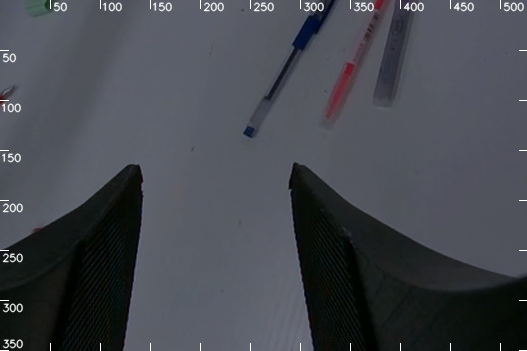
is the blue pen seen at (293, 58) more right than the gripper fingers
yes

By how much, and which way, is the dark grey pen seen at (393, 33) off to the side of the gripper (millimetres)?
131 mm to the right

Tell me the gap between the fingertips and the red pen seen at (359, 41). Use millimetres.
263 mm

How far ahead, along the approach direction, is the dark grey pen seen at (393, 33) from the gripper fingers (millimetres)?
197 mm

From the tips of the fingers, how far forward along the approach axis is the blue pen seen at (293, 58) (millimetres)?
215 mm

